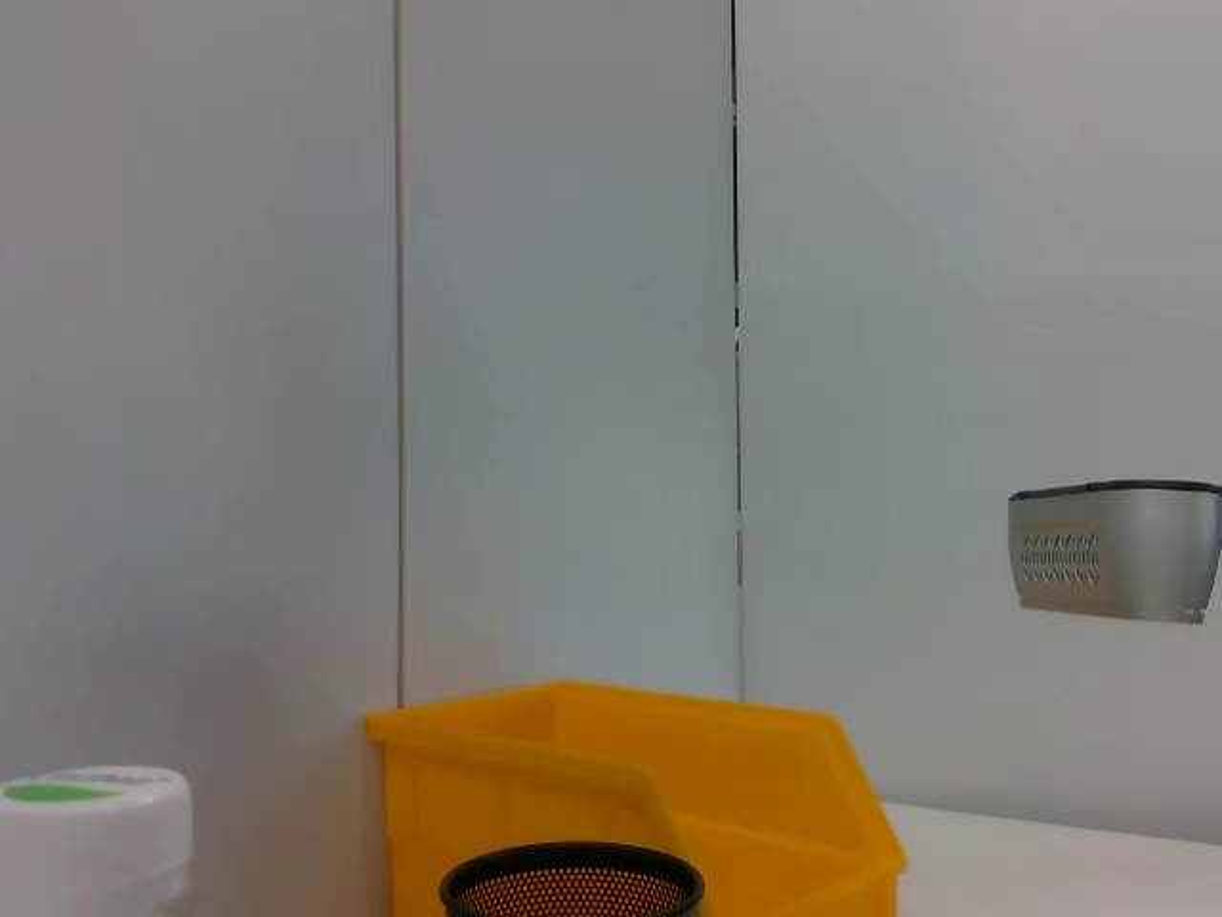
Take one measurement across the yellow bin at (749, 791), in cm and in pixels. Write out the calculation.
Physical size ≈ 23.0 cm
Edge pixels: (386, 800), (877, 800)
Apparent size = 877 - 386 = 491 px
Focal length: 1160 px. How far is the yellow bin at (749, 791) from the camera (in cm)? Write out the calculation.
Depth = focal length × physical size / apparent size = 1160 × 23.0 / 491 = 54.3 cm
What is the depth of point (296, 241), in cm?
54.1
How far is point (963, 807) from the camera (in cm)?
85.9
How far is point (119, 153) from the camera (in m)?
0.46
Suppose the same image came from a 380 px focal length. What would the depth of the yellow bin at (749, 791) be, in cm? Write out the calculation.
Depth = focal length × physical size / apparent size = 380 × 23.0 / 491 = 17.8 cm
